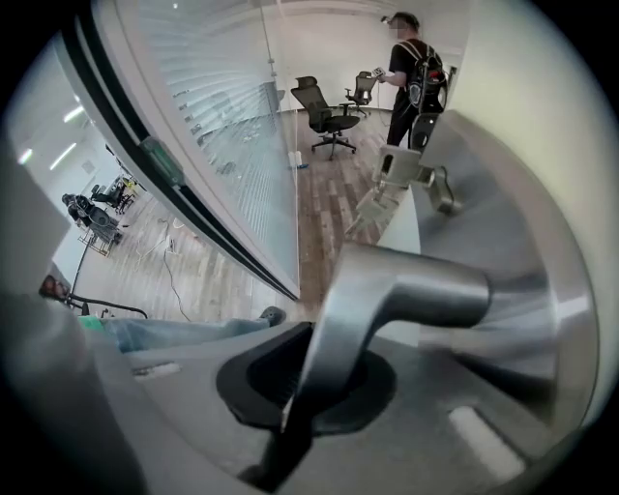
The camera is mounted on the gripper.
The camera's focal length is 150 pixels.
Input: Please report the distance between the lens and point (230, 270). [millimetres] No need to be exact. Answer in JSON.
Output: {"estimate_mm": 1095}
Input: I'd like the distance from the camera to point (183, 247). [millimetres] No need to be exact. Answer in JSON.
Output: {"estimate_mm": 1255}
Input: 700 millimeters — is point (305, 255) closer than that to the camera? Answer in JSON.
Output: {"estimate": false}
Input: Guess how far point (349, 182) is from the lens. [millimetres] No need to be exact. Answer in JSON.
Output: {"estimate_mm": 1548}
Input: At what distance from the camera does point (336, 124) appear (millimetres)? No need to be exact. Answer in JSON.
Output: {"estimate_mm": 1490}
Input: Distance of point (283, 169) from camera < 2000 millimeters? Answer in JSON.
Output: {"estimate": true}
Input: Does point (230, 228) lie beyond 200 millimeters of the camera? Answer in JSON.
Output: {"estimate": true}
